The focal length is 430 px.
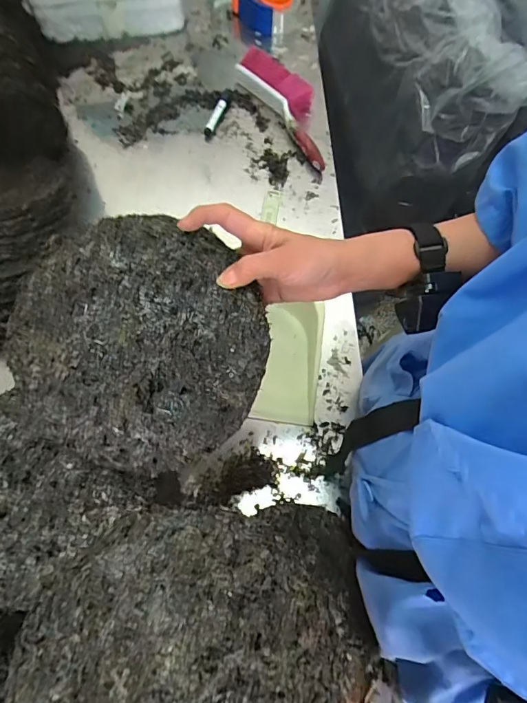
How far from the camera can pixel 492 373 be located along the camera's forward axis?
0.235 m

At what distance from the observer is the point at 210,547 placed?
323 mm

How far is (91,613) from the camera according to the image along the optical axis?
0.288m

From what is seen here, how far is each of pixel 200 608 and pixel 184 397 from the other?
15.1 cm

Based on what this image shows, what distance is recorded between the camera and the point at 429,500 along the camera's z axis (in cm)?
28.4

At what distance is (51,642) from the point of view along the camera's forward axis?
0.911ft

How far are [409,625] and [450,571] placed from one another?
132 mm

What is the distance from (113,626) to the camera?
0.284m

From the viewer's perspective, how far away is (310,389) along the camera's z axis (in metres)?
0.644

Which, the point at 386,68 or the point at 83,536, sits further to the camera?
the point at 386,68

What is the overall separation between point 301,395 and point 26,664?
17.51 inches

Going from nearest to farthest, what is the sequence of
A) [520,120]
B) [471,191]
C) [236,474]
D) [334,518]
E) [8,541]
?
[8,541]
[334,518]
[236,474]
[520,120]
[471,191]

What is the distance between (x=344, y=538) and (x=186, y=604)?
0.972 feet

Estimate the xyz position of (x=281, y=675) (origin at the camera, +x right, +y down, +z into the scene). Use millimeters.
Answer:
(11, 198, 265)

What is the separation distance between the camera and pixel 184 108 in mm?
923

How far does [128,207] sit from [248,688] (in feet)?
2.533

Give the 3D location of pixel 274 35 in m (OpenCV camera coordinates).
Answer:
(0.026, -0.724, 0.994)

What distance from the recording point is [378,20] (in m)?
0.922

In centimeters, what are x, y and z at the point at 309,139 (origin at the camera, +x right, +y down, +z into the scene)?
(8.8, -40.9, 83.9)

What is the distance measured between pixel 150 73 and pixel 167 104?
11.0cm

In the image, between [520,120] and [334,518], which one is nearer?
[334,518]

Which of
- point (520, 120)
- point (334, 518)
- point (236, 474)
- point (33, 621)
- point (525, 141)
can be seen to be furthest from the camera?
point (520, 120)

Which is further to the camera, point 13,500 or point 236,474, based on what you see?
point 236,474
